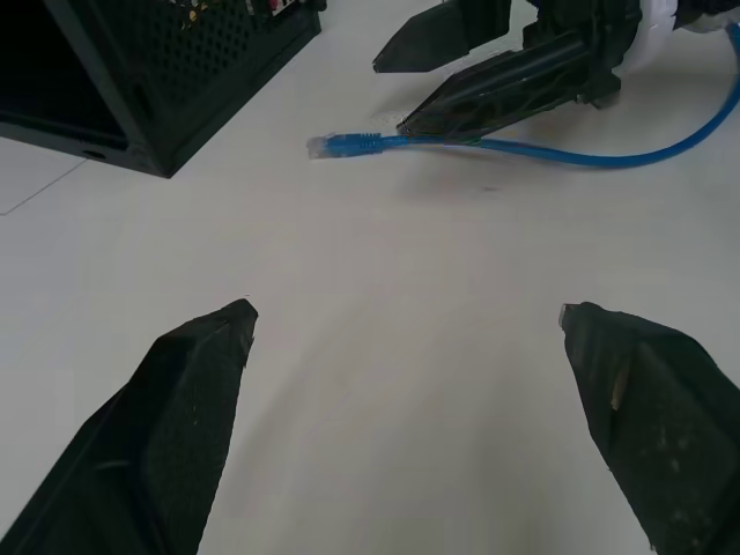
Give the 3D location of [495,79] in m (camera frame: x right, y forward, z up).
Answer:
(0.046, 0.168, 0.075)

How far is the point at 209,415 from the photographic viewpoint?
77mm

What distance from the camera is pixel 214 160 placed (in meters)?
0.270

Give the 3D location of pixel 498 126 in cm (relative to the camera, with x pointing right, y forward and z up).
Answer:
(5.2, 18.3, 6.2)

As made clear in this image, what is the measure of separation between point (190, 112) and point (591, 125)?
224 mm

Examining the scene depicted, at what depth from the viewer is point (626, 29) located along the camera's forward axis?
0.163 m

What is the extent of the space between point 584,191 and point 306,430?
0.549ft

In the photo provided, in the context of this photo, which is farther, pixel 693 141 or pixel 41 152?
pixel 41 152

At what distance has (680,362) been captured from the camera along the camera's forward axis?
2.66 inches

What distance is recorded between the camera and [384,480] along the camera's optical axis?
0.137 m

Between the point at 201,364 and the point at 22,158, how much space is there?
1.029ft

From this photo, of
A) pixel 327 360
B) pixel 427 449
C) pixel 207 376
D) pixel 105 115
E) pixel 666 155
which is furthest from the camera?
pixel 105 115

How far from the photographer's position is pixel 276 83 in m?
0.313

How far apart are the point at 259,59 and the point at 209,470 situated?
0.290m

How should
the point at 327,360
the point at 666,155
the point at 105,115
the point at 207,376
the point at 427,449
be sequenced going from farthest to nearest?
the point at 105,115 > the point at 666,155 > the point at 327,360 > the point at 427,449 > the point at 207,376

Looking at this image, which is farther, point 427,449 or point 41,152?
point 41,152

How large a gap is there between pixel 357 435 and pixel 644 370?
0.329 ft

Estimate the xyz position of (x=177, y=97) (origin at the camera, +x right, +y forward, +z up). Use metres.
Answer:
(-0.106, 0.248, 0.100)

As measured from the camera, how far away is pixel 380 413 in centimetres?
15.5

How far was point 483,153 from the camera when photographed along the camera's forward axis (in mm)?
241

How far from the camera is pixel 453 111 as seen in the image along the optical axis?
6.99 inches

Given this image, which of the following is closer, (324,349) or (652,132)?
(324,349)

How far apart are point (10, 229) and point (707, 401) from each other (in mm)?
318
